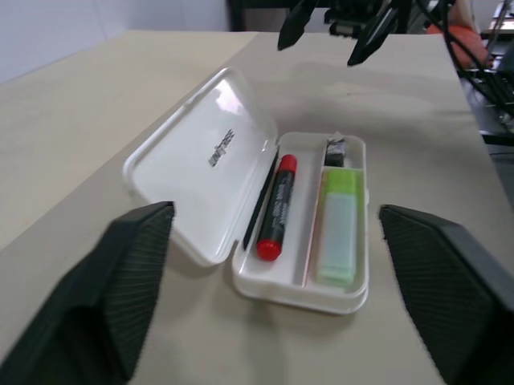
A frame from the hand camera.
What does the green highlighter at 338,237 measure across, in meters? Roughly 0.025 meters.
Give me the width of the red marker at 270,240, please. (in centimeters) Roughly 1.6 centimeters.
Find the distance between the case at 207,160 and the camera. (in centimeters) Roughly 23.2 centimeters.
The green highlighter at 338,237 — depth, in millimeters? Roughly 217 millimeters.
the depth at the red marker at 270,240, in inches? Roughly 8.4 inches.
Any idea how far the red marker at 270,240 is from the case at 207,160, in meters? Roughly 0.074 meters.
